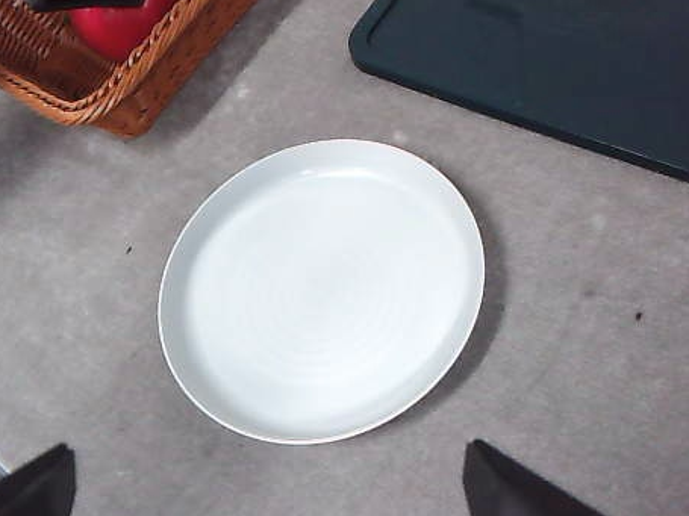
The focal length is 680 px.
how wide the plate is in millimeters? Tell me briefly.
The real width of the plate is roughly 185 mm.
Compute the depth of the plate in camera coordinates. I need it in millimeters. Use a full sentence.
In camera coordinates, the plate has a depth of 392 mm.
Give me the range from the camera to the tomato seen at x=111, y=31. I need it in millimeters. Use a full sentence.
As far as I can tell, the tomato seen at x=111, y=31 is 488 mm from the camera.
